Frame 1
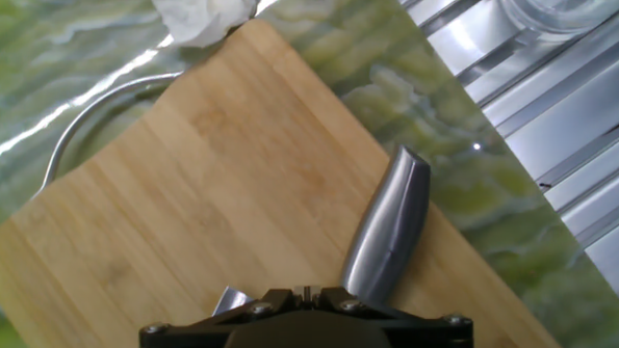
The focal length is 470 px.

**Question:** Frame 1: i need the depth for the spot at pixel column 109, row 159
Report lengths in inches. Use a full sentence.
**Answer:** The depth of the spot at pixel column 109, row 159 is 11.2 inches.

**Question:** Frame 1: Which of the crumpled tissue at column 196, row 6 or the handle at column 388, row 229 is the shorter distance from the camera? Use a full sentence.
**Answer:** Of the crumpled tissue at column 196, row 6 and the handle at column 388, row 229, nearest the camera position is the handle.

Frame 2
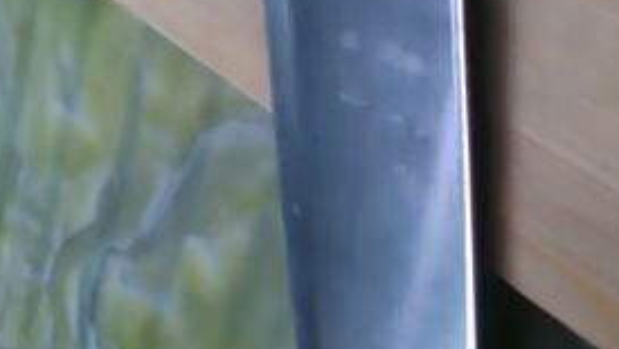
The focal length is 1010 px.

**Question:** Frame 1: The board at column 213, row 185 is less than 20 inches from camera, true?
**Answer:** yes

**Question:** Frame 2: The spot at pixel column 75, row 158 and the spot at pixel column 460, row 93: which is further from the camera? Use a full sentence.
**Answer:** Of the spot at pixel column 75, row 158 and the spot at pixel column 460, row 93, the more distant from the viewpoint is the spot at pixel column 75, row 158.

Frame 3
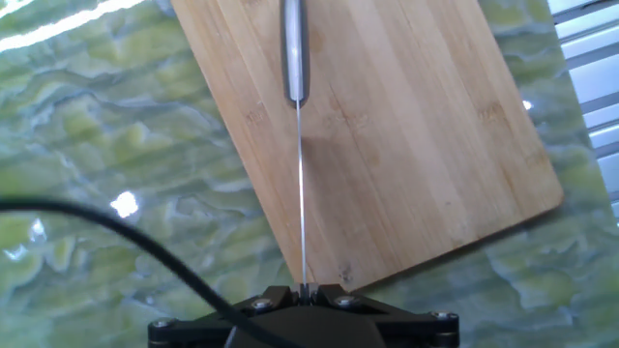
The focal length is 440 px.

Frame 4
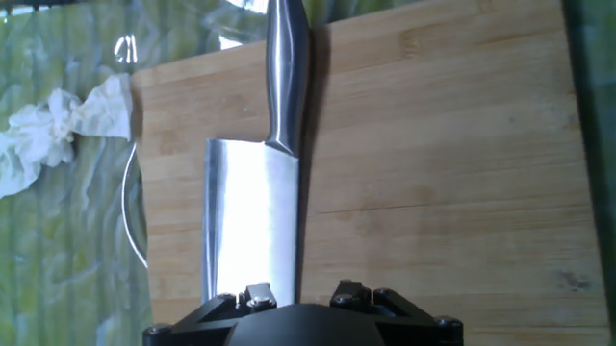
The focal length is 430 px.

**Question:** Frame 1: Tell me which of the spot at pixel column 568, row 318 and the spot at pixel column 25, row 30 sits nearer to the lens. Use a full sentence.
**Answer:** Comparing the spot at pixel column 568, row 318 and the spot at pixel column 25, row 30, the smaller distance from the camera belongs to the spot at pixel column 568, row 318.

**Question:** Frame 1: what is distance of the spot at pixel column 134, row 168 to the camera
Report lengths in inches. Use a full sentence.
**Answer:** Relative to the camera, the spot at pixel column 134, row 168 sits at a depth of 11.2 inches.

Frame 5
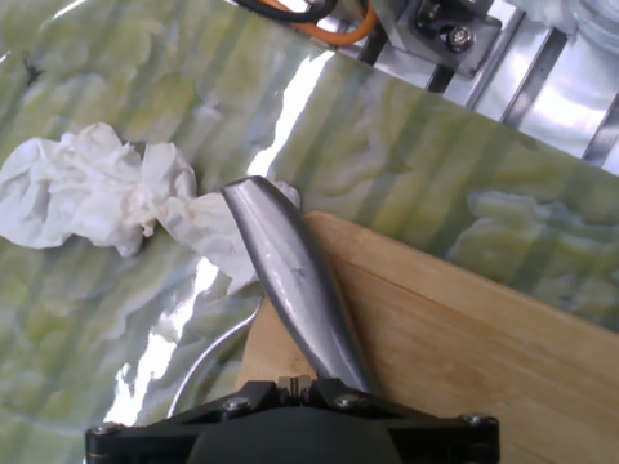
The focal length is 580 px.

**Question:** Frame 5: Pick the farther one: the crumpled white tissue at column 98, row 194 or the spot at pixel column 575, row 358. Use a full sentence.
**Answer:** Between the crumpled white tissue at column 98, row 194 and the spot at pixel column 575, row 358, the more distant from the lens is the crumpled white tissue at column 98, row 194.

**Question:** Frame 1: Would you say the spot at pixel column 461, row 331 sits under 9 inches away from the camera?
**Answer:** yes

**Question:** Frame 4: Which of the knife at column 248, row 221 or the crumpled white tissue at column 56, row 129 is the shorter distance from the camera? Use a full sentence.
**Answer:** Weighing the knife at column 248, row 221 against the crumpled white tissue at column 56, row 129 for camera distance, the nearer is the knife.

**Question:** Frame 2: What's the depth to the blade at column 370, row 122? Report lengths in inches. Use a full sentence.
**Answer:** The depth of the blade at column 370, row 122 is 9.2 inches.

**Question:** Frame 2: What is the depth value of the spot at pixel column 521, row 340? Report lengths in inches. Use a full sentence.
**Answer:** The spot at pixel column 521, row 340 lies at roughly 10.0 inches from the camera.

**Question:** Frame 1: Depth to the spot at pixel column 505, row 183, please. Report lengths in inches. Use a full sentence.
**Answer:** The spot at pixel column 505, row 183 sits 11.1 inches from the camera.

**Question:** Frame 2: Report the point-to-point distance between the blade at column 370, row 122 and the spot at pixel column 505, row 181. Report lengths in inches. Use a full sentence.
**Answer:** Between the blade at column 370, row 122 and the spot at pixel column 505, row 181, the distance is 1.3 inches.

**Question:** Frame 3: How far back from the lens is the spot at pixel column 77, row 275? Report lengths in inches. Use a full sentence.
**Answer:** Looking through the camera, the spot at pixel column 77, row 275 is about 16.5 inches away.

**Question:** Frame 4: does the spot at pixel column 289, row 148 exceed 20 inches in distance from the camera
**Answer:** no

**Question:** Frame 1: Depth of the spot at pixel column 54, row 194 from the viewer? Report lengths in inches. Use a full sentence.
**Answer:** The distance from the camera to the spot at pixel column 54, row 194 is 11.3 inches.

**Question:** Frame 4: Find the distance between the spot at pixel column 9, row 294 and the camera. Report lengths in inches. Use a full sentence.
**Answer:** The camera sees the spot at pixel column 9, row 294 at a depth of 18.3 inches.

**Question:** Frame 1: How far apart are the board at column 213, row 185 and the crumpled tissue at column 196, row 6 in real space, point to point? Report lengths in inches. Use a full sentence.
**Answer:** The vector from the board at column 213, row 185 to the crumpled tissue at column 196, row 6 has a length of 4.4 inches.

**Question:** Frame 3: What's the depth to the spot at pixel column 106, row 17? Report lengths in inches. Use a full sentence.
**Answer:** The spot at pixel column 106, row 17 appears at a camera distance of 16.2 inches.

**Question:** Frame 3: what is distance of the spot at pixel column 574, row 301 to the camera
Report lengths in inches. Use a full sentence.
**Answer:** Looking through the camera, the spot at pixel column 574, row 301 is about 14.8 inches away.

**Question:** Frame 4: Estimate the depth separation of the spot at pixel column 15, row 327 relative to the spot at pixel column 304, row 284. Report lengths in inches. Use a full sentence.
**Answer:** The additional distance from the camera to the spot at pixel column 15, row 327, beyond the spot at pixel column 304, row 284, is 5.3 inches.

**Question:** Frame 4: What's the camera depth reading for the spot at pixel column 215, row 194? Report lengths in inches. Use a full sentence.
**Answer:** The spot at pixel column 215, row 194 lies at roughly 13.7 inches from the camera.

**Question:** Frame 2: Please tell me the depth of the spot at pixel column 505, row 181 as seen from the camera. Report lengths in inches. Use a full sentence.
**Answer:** The spot at pixel column 505, row 181 is at a depth of 9.1 inches.

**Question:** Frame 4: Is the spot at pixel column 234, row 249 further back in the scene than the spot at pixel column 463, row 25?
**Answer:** yes

